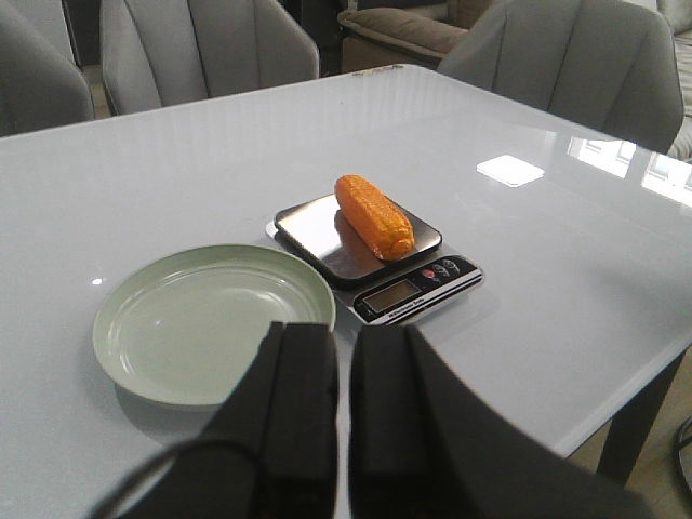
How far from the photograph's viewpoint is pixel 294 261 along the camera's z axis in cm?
51.2

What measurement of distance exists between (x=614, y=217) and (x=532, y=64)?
590mm

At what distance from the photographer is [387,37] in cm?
182.9

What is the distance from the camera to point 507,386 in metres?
0.436

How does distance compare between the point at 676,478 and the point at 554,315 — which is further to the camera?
the point at 676,478

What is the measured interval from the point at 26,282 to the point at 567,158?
2.380 feet

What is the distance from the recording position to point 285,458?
73 mm

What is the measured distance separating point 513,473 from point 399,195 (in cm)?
63.5

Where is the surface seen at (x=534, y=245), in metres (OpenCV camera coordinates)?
(0.215, 0.012, 0.608)

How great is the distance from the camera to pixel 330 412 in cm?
8.4

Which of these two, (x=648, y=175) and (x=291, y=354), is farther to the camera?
(x=648, y=175)

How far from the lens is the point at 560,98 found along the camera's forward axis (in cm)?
115.3

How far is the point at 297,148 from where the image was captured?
79.8 cm

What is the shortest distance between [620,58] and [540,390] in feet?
2.823

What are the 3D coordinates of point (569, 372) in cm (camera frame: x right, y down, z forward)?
(18.8, 11.6, 45.3)

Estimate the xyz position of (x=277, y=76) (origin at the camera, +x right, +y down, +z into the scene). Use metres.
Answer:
(-0.162, -0.371, 1.238)

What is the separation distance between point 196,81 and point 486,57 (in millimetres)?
645

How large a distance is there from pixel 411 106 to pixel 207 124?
365mm

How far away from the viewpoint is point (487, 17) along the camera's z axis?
1137 mm

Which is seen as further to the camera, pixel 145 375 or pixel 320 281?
pixel 320 281

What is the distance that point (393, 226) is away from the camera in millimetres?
486

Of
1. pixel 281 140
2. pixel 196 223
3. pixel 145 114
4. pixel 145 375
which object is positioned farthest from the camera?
pixel 145 114

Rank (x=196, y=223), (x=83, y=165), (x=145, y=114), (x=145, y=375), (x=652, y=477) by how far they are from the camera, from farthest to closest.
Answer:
(x=652, y=477)
(x=145, y=114)
(x=83, y=165)
(x=196, y=223)
(x=145, y=375)
